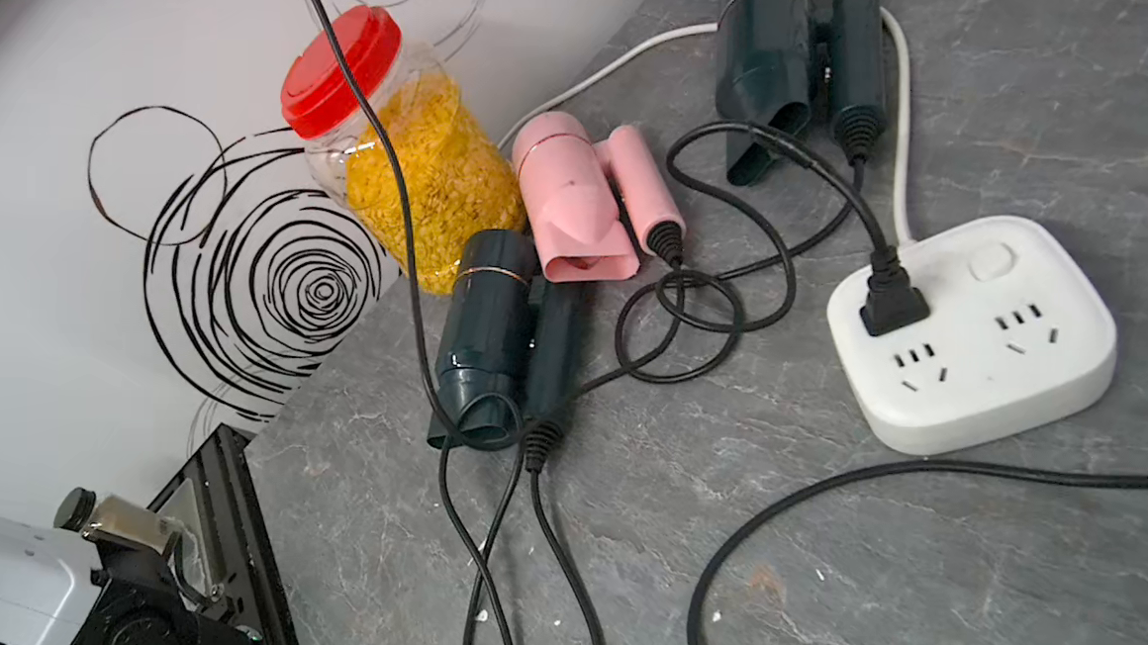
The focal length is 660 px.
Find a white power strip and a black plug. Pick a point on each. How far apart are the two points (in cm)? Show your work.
White power strip: pixel (1006, 359), depth ≈ 29.0 cm
Black plug: pixel (894, 302), depth ≈ 31.7 cm
Offset in the image plane ≈ 4.3 cm
Depth offset = 31.7 − 29.0 = 2.7 cm
Straight-line distance = √(offset in the image plane² + depth offset²) = √(4.3² + 2.7²) = 5.1 cm
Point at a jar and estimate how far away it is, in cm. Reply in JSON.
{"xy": [465, 195], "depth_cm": 54.6}
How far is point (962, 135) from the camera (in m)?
0.389
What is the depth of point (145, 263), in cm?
65.6
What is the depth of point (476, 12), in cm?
68.0
